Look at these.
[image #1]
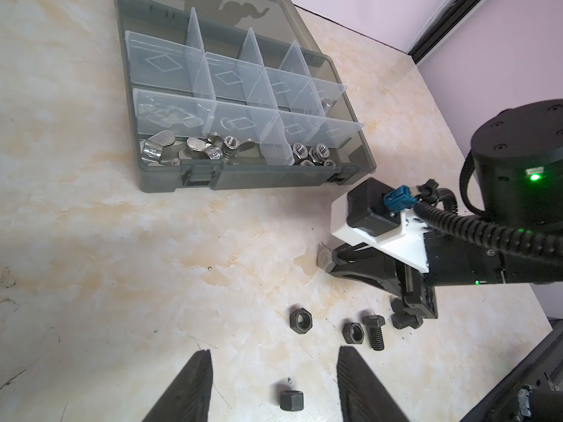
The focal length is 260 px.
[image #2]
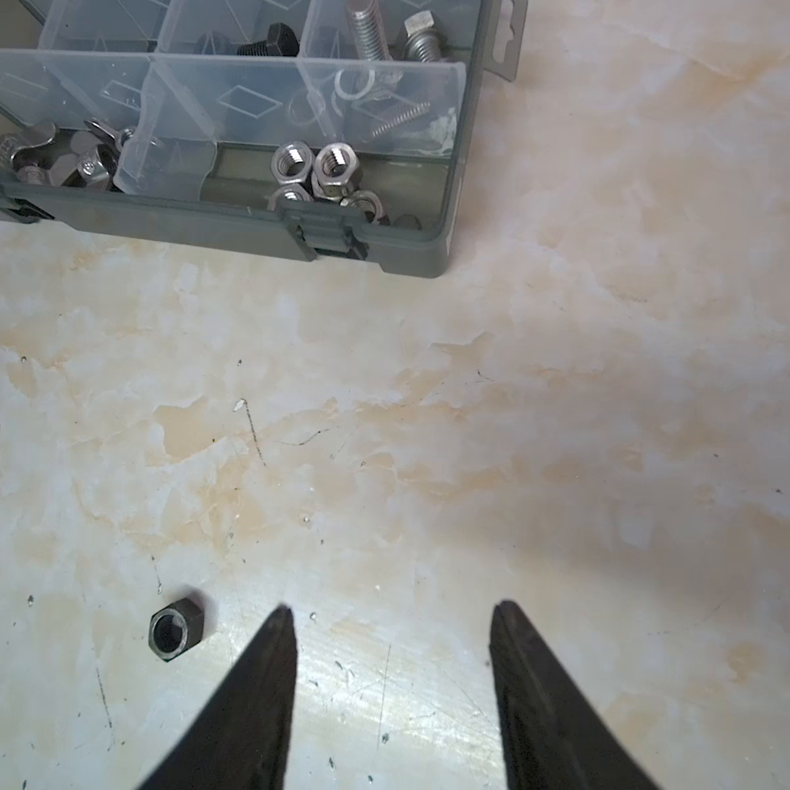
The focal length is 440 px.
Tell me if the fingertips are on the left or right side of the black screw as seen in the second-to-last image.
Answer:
left
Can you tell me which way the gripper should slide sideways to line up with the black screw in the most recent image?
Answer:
left
